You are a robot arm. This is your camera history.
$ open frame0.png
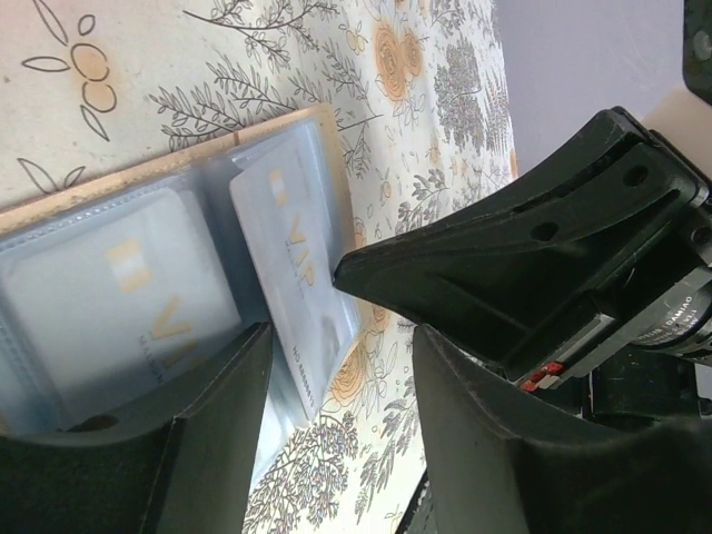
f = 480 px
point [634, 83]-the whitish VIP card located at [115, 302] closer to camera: The whitish VIP card located at [115, 302]
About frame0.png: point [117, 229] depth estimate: 4.4 in
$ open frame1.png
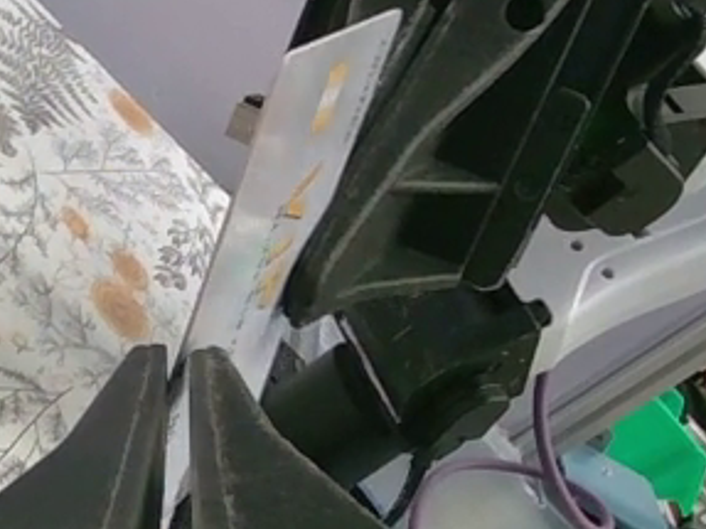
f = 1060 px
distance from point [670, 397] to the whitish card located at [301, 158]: 40.7 in
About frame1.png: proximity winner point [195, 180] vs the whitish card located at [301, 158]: The whitish card located at [301, 158]
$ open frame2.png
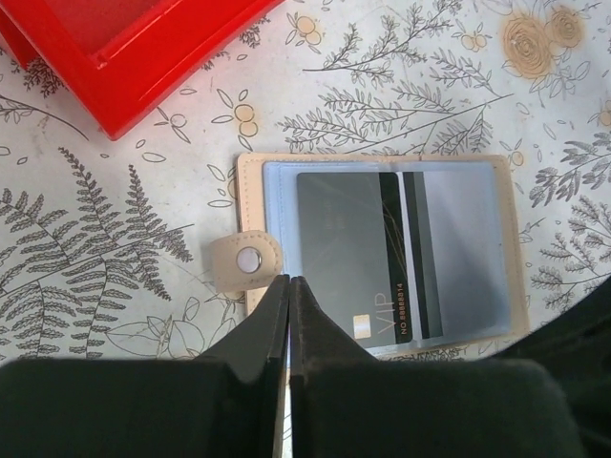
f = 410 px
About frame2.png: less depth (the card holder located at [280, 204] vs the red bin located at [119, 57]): The red bin
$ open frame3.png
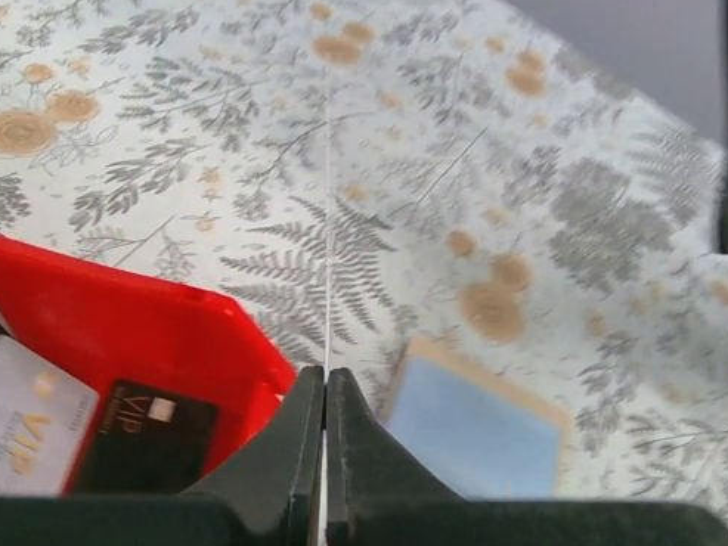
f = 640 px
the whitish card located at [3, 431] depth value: 10.0 in
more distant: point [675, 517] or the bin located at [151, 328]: The bin located at [151, 328]
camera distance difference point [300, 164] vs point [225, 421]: 5.7 in
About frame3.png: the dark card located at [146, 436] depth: 11.4 in
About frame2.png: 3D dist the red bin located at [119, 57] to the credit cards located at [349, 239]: 4.9 in
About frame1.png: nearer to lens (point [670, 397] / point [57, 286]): Point [57, 286]
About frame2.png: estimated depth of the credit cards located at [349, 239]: 8.0 in
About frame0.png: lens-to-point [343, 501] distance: 8.1 in
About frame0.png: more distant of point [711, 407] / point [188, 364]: Point [711, 407]
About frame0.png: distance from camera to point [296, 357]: 6.3 in
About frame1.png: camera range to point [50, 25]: 27.1 in
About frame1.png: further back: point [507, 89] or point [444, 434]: Point [444, 434]
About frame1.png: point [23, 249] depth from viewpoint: 19.3 in
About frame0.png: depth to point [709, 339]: 7.8 in
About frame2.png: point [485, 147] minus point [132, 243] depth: 2.8 in
